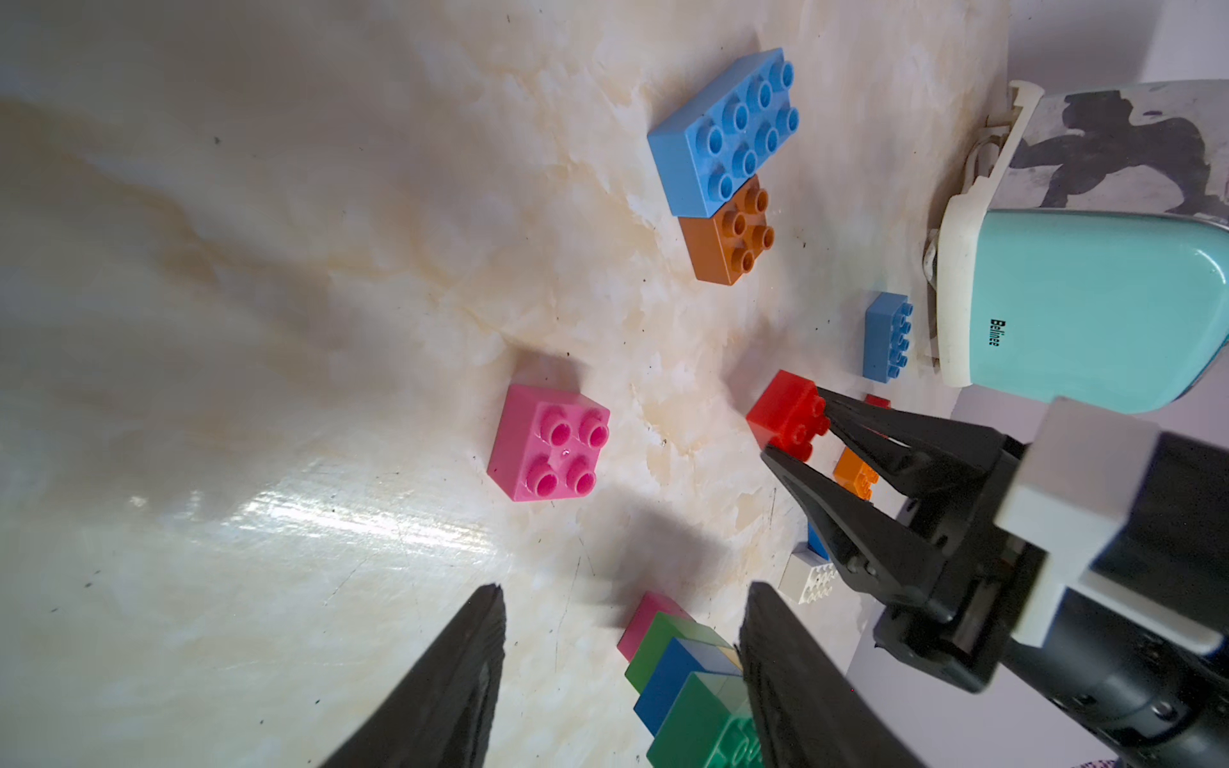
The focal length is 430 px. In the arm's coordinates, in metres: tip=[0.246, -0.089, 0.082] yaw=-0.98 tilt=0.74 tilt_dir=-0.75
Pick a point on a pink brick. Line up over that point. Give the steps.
Pink brick: at (549, 443)
Going straight down, the gripper lands at: (496, 492)
Offset right in the image ~ 0.013 m
Offset up in the image ~ 0.017 m
Image right, in the arm's axes = (cos(yaw), sin(yaw)) = (cos(-0.98), sin(-0.98)) = (0.557, -0.830)
Image up, in the arm's axes = (-sin(yaw), cos(yaw)) = (0.830, 0.557)
Move = offset right * image right + offset up * image up = 0.013 * (0.557, -0.830) + 0.017 * (0.830, 0.557) = (0.021, -0.001) m
New position = tip + move = (0.246, -0.089) + (0.021, -0.001) = (0.267, -0.090) m
Distance to move = sqrt(0.021**2 + (-0.001)**2) = 0.021 m
Lined up before moving (within 0.02 m)? 0.021 >= 0.02, so no
